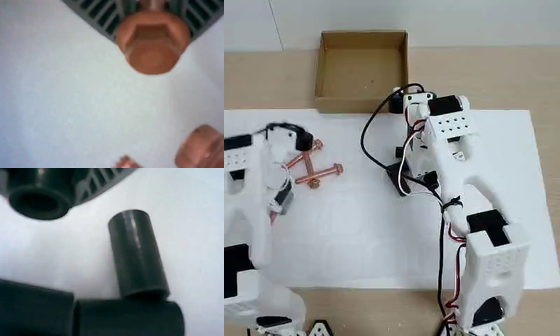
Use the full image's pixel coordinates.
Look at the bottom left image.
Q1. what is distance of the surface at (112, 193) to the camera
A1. 13.7 centimeters

